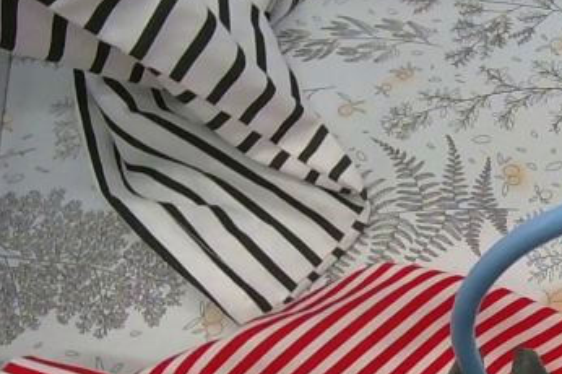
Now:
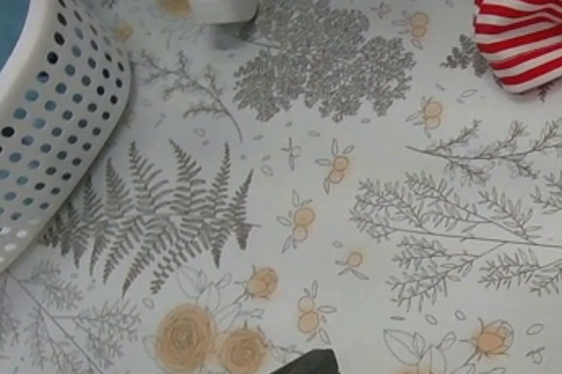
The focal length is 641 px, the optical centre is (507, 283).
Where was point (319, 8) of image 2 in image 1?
[69, 211]
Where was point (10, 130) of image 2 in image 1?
out of view
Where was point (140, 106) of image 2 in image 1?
out of view
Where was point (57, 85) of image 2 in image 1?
out of view
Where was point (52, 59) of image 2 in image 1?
out of view
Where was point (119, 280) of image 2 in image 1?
out of view
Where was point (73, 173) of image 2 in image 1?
out of view
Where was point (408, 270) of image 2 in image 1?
out of view
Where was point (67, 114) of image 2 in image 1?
out of view
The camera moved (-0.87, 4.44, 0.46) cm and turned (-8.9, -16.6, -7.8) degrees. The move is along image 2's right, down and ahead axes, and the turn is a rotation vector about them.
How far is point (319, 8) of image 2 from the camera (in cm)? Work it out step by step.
Match in image 1: (69, 211)
Lens distortion: too large to triangulate
Depth by eye ~ 39.2 cm
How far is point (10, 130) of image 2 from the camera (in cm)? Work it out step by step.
Match in image 1: out of view, so can't triangulate
Depth by eye ~ 34.2 cm
